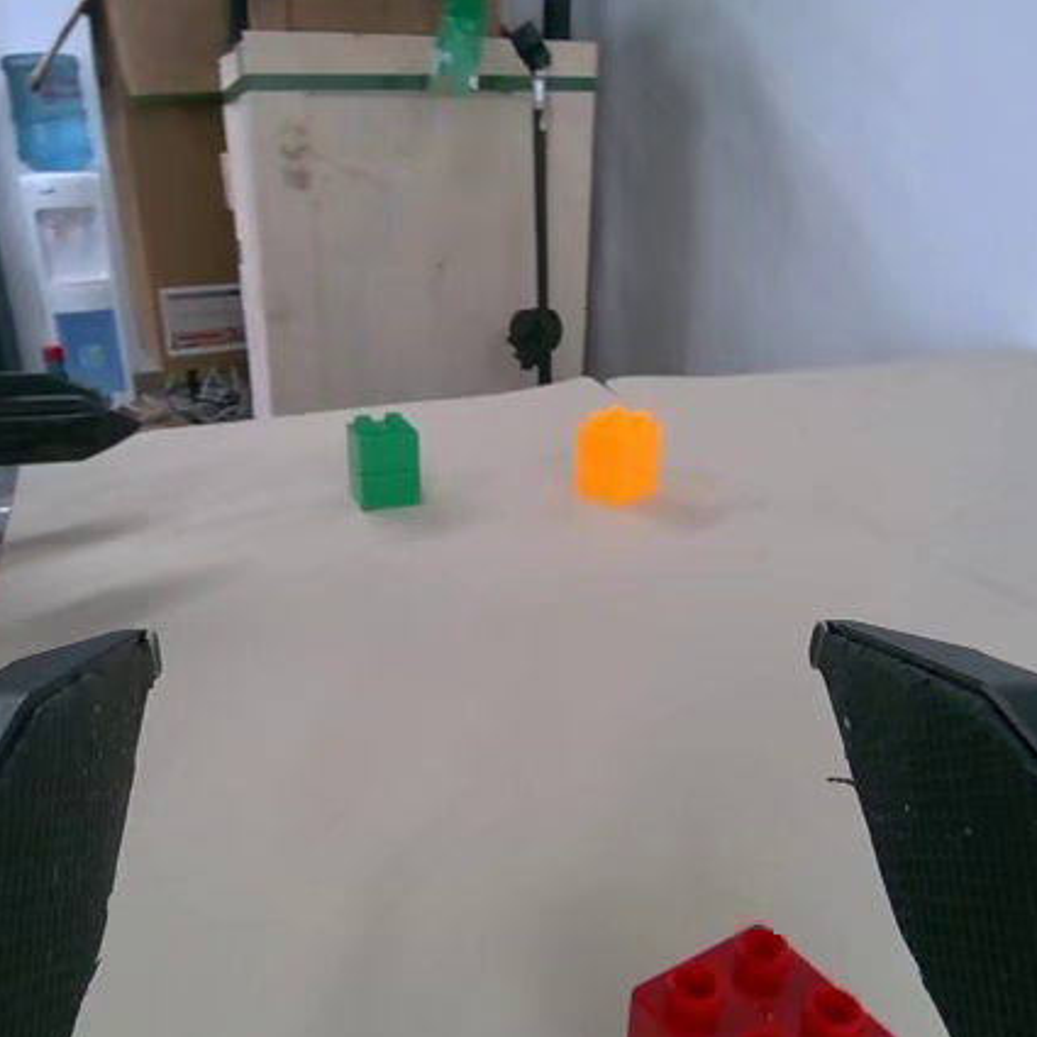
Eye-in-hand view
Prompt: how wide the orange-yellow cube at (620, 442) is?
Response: 0.043 meters

